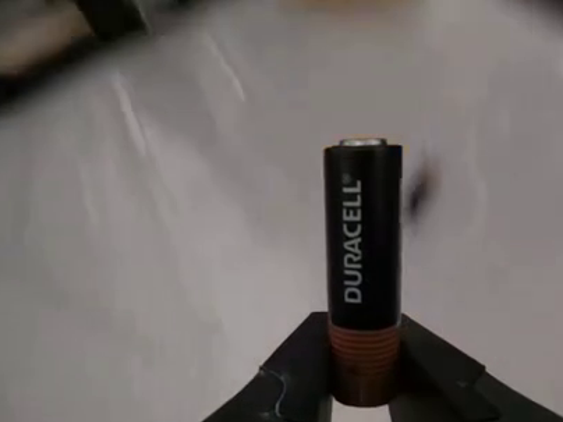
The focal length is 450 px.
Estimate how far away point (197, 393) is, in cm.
30.8
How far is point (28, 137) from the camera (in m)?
0.522
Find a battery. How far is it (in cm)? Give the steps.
Location: (363, 162)
Opposite edges: (363, 139), (363, 405)
Size in pixels = 405 - 139 = 266 px
Actual size ≈ 4.7 cm
Distance = focal length · actual size / size in pixels = 450 · 4.7 / 266 = 8.0 cm
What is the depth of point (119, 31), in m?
0.556
